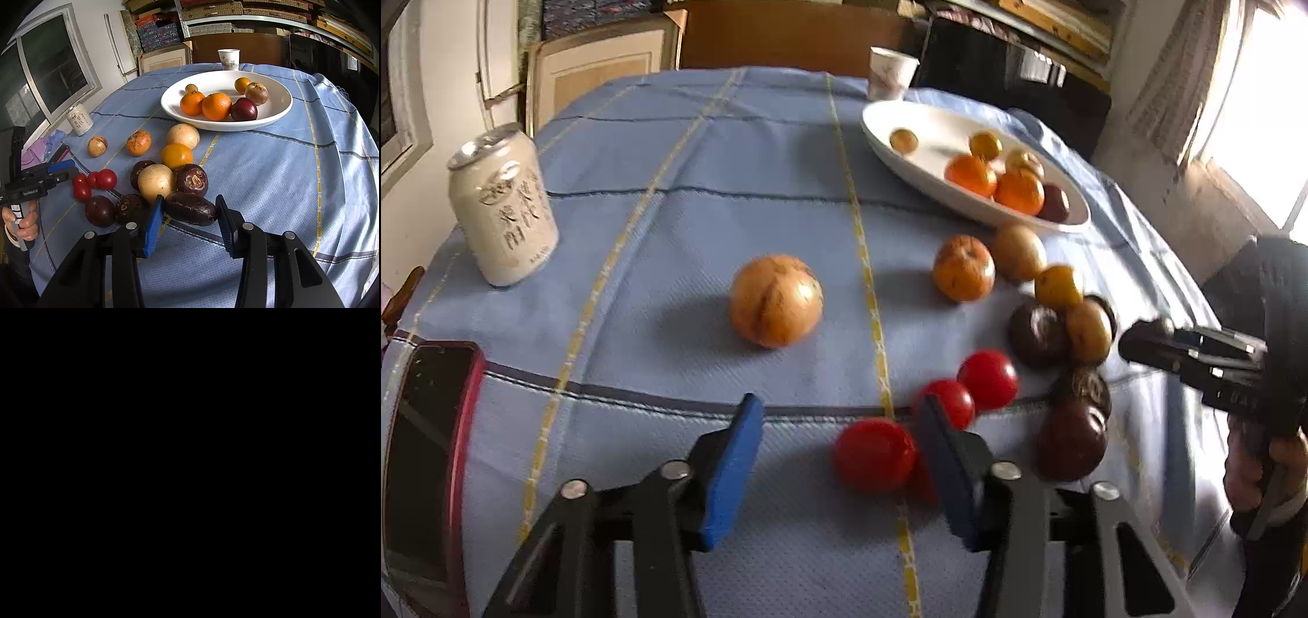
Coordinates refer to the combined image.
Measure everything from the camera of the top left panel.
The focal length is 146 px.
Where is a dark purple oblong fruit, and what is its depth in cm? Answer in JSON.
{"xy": [191, 211], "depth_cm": 9.6}
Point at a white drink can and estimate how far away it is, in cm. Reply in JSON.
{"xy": [80, 120], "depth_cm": 31.5}
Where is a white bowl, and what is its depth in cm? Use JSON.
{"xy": [225, 127], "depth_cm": 18.1}
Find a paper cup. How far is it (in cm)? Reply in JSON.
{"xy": [228, 59], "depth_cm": 37.1}
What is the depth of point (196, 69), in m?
0.501
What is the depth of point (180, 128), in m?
0.195
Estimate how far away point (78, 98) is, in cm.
100.5
